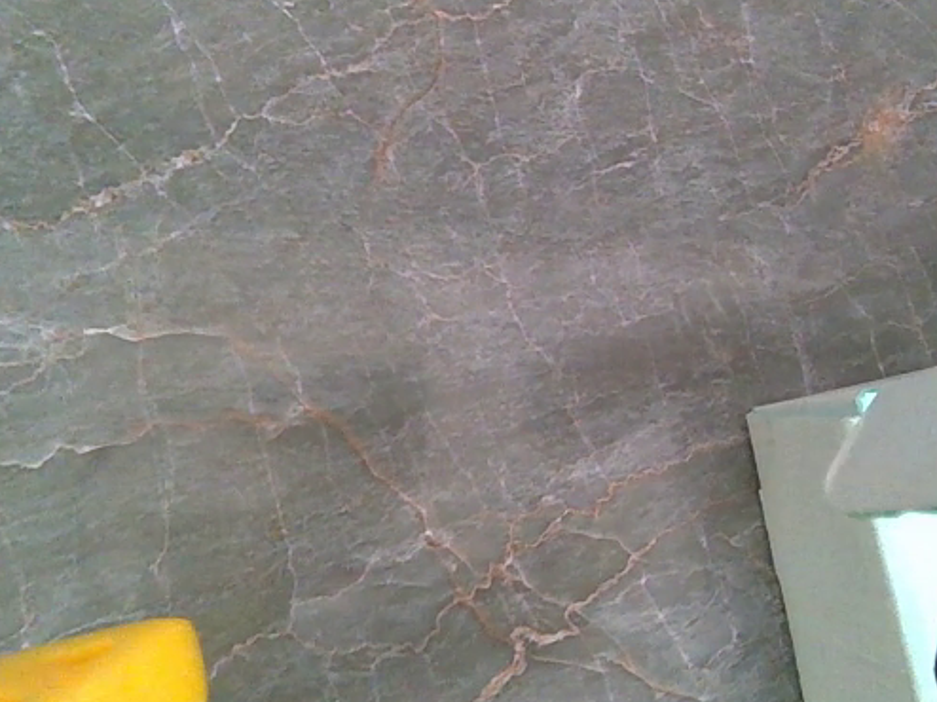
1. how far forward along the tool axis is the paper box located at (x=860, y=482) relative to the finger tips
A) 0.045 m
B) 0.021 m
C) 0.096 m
A
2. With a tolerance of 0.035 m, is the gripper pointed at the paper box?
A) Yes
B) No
B
